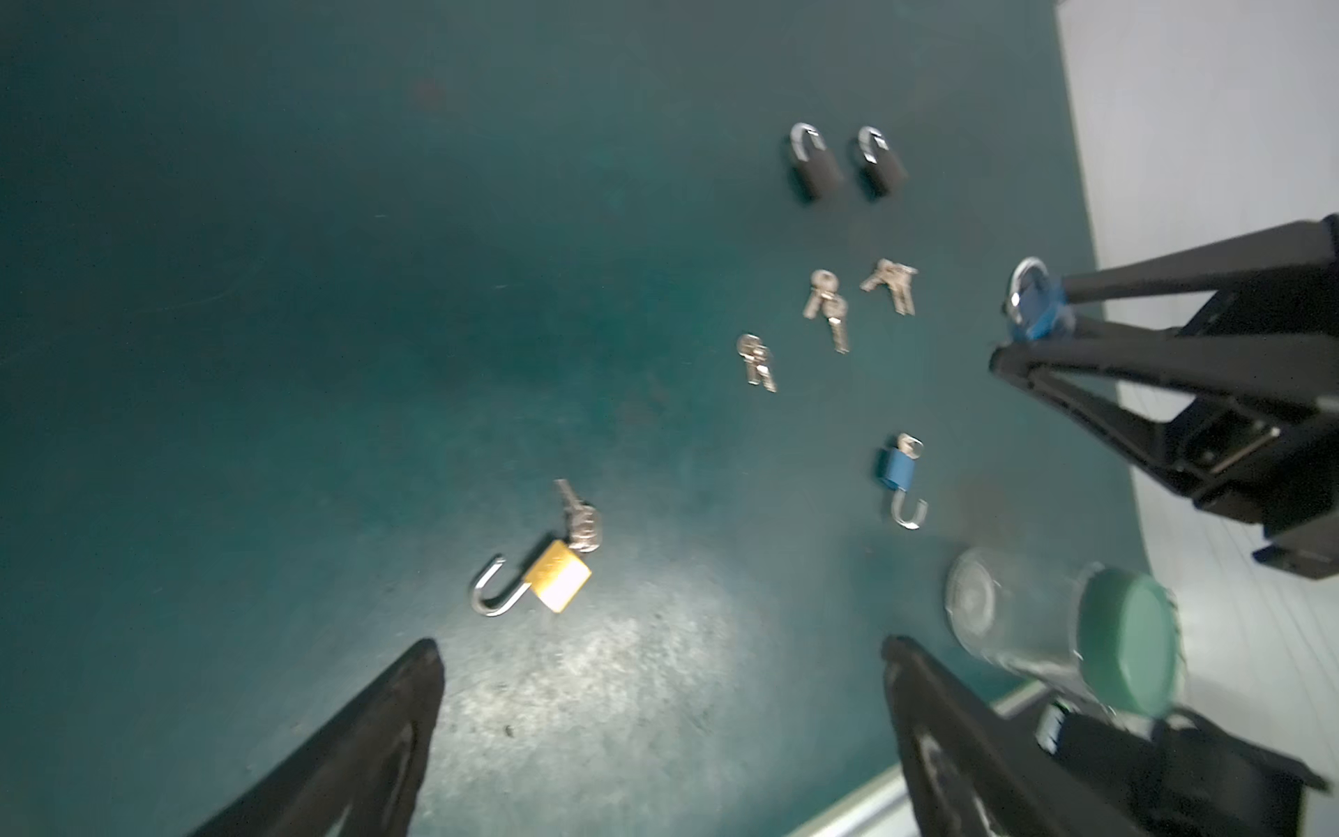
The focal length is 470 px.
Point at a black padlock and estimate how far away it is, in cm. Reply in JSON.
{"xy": [816, 164], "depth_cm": 34.9}
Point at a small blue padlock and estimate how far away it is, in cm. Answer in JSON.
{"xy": [899, 457], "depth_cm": 35.9}
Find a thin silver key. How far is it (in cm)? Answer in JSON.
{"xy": [834, 306], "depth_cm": 35.5}
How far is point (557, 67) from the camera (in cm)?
27.7
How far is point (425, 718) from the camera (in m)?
0.09
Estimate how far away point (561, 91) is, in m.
0.28
